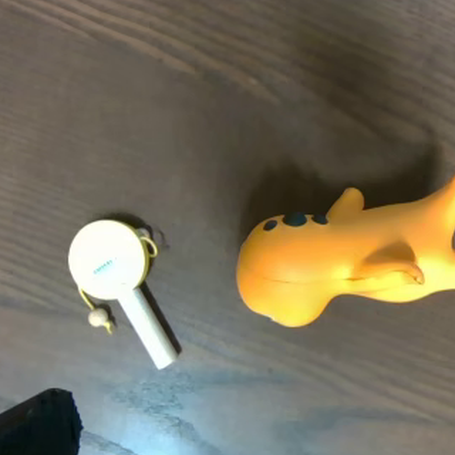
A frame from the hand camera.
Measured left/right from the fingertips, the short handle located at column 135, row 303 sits 3.8 inches to the left.
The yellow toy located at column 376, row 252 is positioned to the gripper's right.
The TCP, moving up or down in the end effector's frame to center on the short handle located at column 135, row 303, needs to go 3.4 inches down.
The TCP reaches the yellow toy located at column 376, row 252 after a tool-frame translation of 1.9 inches to the right, 1.6 inches down and 6.3 inches forward.
